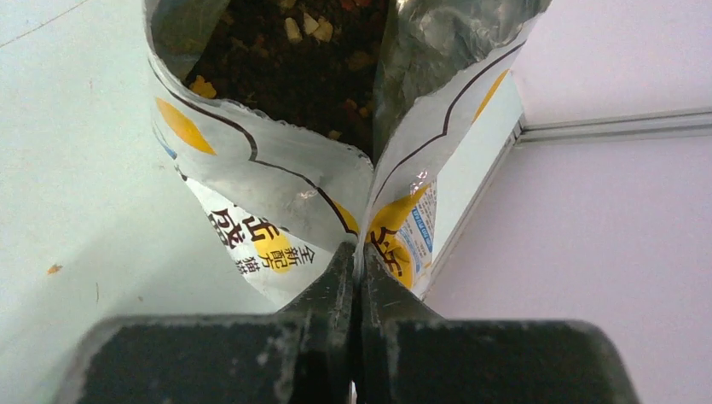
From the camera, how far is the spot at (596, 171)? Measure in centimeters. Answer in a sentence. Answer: The depth is 58.3 cm.
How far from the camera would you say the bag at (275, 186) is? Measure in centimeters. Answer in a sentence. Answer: The camera is 14.0 cm from the bag at (275, 186).
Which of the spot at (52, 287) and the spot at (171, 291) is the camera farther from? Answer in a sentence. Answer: My answer is the spot at (171, 291).
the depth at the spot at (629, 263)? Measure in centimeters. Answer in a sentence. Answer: The camera is 45.2 cm from the spot at (629, 263).
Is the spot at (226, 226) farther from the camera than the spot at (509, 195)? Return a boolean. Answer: False
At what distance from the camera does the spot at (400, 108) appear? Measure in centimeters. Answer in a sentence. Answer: It's about 16.9 cm away.
